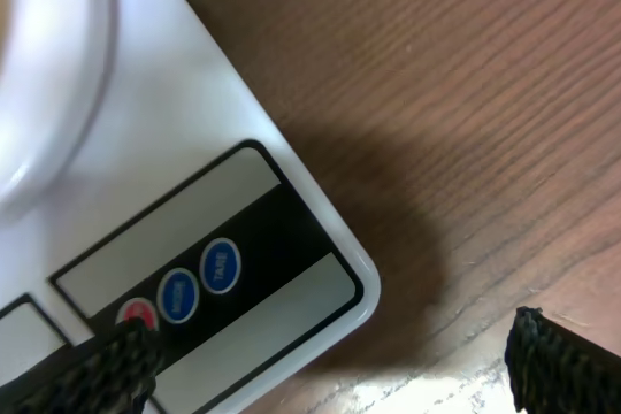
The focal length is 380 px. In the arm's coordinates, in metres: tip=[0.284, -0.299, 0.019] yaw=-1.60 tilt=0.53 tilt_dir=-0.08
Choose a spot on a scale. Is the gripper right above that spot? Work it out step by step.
Scale: at (184, 234)
Where the gripper would land: (329, 328)
Error right in the image ≈ -0.040 m
Error up in the image ≈ 0.026 m
Image right, in the arm's axes = (cos(yaw), sin(yaw)) = (cos(-1.60), sin(-1.60)) = (-0.029, -1.000)
Image up, in the arm's axes = (-sin(yaw), cos(yaw)) = (1.000, -0.029)
Move = error right · image right + error up · image up = -0.040 · (-0.029, -1.000) + 0.026 · (1.000, -0.029) = (0.027, 0.039) m
Goal = tip + move = (0.284, -0.299) + (0.027, 0.039) = (0.311, -0.260) m
Length of the move = √(0.027² + 0.039²) = 0.047 m
Lined up (within 0.02 m)? 0.047 ≥ 0.02, so no
